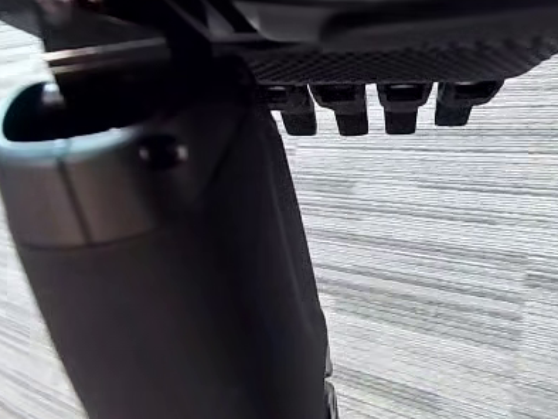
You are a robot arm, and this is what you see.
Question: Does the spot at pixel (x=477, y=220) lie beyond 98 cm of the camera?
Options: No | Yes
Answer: No

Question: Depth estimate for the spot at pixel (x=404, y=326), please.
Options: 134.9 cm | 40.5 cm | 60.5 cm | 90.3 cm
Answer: 60.5 cm

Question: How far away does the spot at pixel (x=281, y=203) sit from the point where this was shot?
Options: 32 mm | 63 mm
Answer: 63 mm

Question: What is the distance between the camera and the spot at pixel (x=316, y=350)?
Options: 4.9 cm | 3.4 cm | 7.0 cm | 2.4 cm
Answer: 7.0 cm

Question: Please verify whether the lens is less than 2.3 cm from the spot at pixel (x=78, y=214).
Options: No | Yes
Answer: No

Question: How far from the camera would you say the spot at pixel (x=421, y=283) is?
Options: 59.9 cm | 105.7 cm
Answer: 59.9 cm

